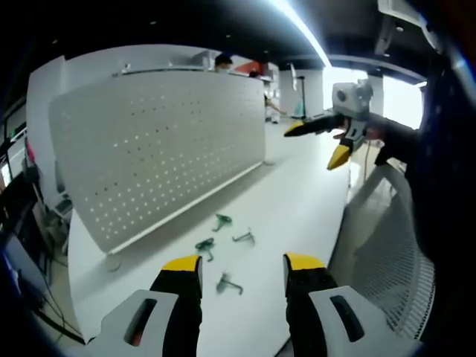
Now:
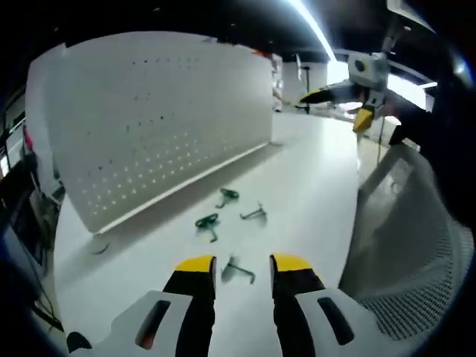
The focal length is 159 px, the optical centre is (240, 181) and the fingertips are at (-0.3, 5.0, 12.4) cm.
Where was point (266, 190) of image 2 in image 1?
[257, 213]
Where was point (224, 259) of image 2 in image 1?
[218, 275]
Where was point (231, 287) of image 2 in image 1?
[224, 298]
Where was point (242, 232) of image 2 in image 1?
[234, 253]
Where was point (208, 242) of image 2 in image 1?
[205, 262]
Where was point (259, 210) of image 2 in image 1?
[248, 234]
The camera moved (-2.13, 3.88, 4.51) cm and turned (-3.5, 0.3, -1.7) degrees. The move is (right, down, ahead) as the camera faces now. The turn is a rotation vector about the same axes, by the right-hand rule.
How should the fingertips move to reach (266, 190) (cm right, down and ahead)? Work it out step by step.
Match in image 1: (257, 213)
Lens distortion: too large to triangulate
Estimated depth ≈ 35.7 cm
Right of the camera = (x − centre x) × depth / focal length = (266 − 240) × 35.7 / 159 = 5.8 cm
Down from the camera = (y − centre y) × depth / focal length = (190 − 181) × 35.7 / 159 = 2.0 cm
From the fingertips = (right, down, depth) − fingertips = (5.8, 2.0, 35.7) − (-0.3, 5.0, 12.4) = (6.1, -3.0, 23.3) cm
Between the fingers? no
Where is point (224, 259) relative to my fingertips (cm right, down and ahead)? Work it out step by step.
Match in image 1: (218, 275)
Lens distortion: too large to triangulate
Estimated depth ≈ 20.7 cm
Right of the camera ≈ -2.3 cm
Down from the camera ≈ 11.2 cm
From the fingertips = (right, down, depth) − fingertips = (-2.3, 11.2, 20.7) − (-0.3, 5.0, 12.4) = (-2.0, 6.2, 8.3) cm
Between the fingers? no
